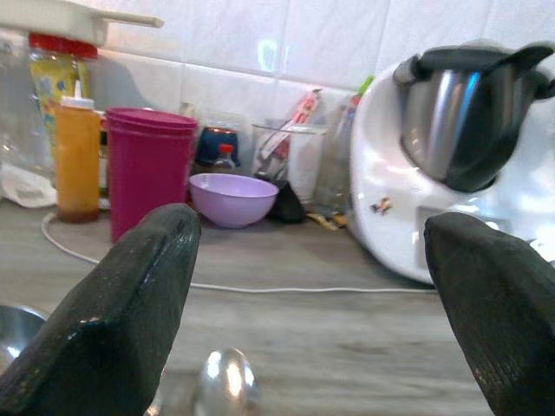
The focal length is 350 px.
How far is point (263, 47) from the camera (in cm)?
69.9
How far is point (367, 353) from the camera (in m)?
0.314
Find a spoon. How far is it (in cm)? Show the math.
Location: (223, 381)
Opposite edges: (198, 382), (255, 382)
Apparent size = 255 − 198 = 57 px
Actual size ≈ 3.8 cm
Distance from the camera = focal length × actual size / apparent size = 350 × 3.8 / 57 = 23.3 cm
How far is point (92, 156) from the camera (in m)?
0.469
